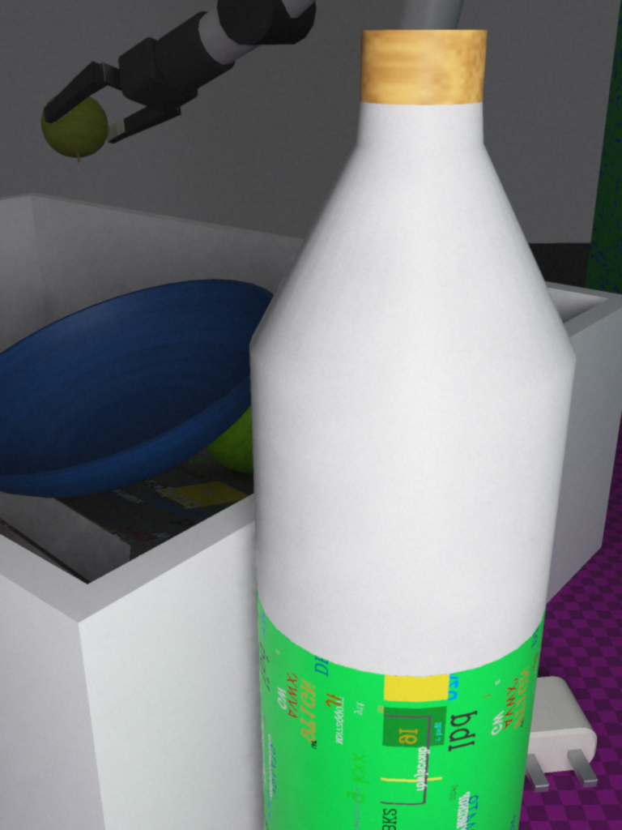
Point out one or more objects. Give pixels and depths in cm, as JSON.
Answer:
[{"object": "bowl", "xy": [126, 387], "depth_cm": 50.7}]

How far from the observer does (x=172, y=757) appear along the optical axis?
0.278 m

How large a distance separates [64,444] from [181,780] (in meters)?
0.230

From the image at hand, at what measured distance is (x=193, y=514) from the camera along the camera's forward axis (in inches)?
17.05

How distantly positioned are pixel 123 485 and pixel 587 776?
9.49 inches

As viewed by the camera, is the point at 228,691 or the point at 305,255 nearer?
the point at 305,255

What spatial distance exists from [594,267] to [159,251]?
0.559 meters

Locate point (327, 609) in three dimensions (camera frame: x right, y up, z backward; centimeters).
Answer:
(0.4, -5.1, -23.1)

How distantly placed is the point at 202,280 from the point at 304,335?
306 millimetres

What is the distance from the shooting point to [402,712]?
237 millimetres

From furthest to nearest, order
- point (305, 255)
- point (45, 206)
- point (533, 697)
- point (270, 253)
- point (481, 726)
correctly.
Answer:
point (45, 206), point (270, 253), point (533, 697), point (481, 726), point (305, 255)

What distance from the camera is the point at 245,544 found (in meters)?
0.280

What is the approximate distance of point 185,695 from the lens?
0.275 meters

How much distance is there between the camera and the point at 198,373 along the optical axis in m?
0.496

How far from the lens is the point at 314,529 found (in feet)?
0.736

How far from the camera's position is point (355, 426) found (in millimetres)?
207

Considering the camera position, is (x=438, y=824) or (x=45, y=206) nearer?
(x=438, y=824)

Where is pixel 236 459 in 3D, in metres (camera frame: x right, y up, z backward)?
(-0.041, -0.025, -0.486)
